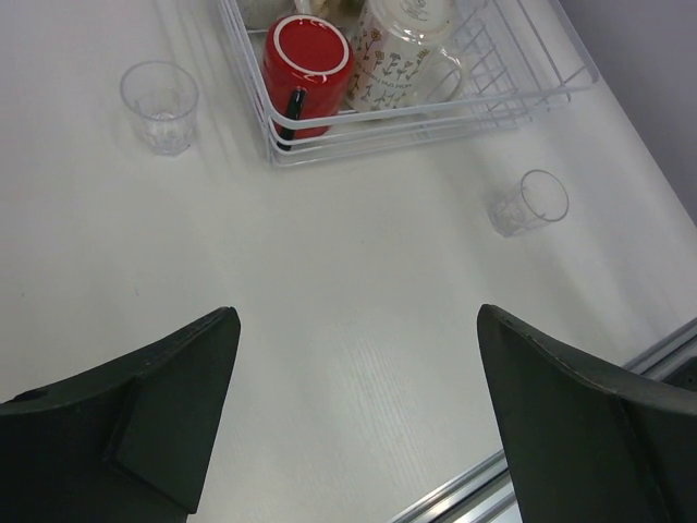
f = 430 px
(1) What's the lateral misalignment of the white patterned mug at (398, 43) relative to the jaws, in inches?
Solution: The off-center distance of the white patterned mug at (398, 43) from the gripper centerline is 1.4 inches right.
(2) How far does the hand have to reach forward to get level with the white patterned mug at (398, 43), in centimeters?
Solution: Along the gripper's pointing direction, the white patterned mug at (398, 43) lies ahead of the fingertips by 32.6 centimeters.
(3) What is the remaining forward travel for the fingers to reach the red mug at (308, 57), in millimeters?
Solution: Projected onto the approach axis, the distance from the fingertips to the red mug at (308, 57) comes to 306 millimeters.
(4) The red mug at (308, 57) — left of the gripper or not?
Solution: yes
